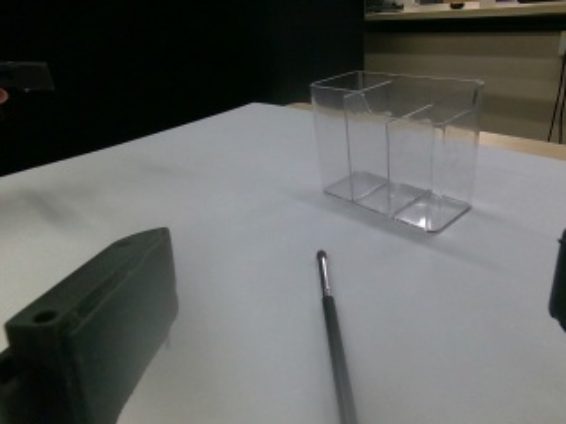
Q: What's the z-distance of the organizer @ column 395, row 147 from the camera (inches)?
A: The camera is 11.1 in from the organizer @ column 395, row 147.
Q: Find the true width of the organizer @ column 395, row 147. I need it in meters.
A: Somewhere near 0.131 m.
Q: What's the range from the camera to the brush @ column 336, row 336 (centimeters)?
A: Maybe 21.0 cm.
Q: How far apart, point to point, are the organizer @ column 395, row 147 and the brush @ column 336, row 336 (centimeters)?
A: Roughly 14.1 cm in a straight line.
